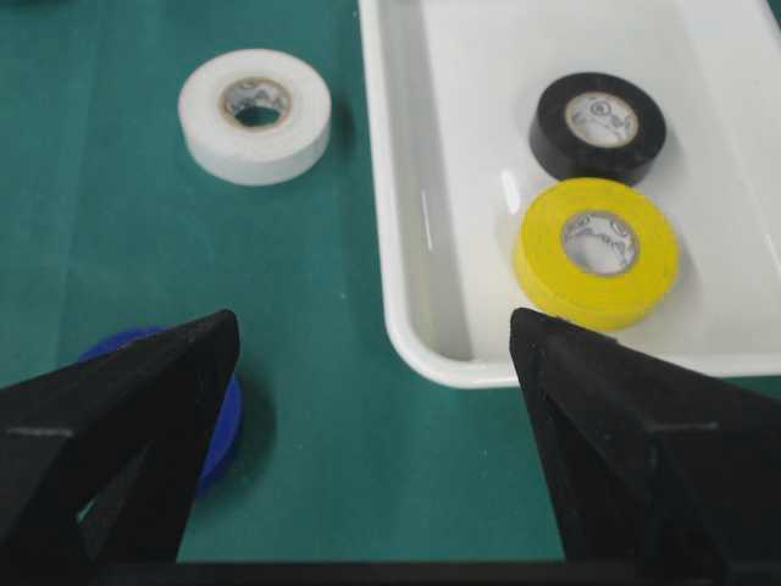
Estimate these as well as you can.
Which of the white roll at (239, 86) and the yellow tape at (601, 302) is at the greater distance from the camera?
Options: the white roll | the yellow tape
the white roll

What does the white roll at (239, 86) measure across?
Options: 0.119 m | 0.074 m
0.074 m

